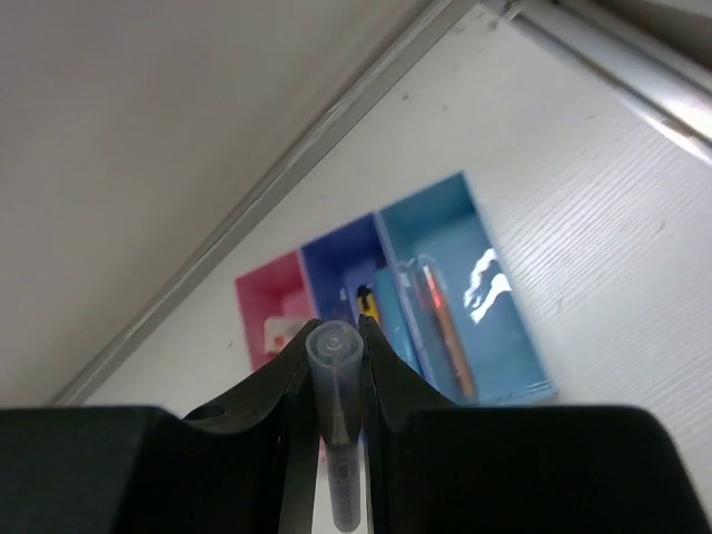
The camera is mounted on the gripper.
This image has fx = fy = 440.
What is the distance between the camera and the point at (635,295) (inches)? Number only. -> 12.6
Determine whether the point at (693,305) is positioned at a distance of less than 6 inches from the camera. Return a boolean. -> false
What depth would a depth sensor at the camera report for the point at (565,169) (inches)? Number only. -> 14.1
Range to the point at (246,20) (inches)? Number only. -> 14.0
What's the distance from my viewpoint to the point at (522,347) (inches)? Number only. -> 13.5
